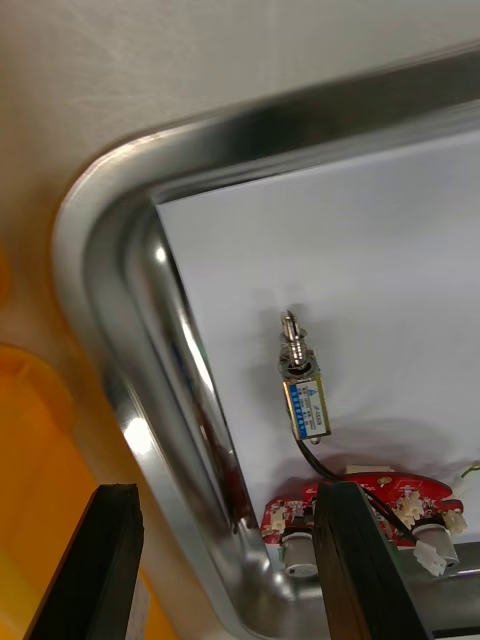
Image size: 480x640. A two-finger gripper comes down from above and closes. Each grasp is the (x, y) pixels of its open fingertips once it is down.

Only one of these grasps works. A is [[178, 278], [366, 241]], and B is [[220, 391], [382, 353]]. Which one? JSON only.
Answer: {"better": "B", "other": "misses"}

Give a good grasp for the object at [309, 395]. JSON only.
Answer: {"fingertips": [[250, 378], [347, 357]]}

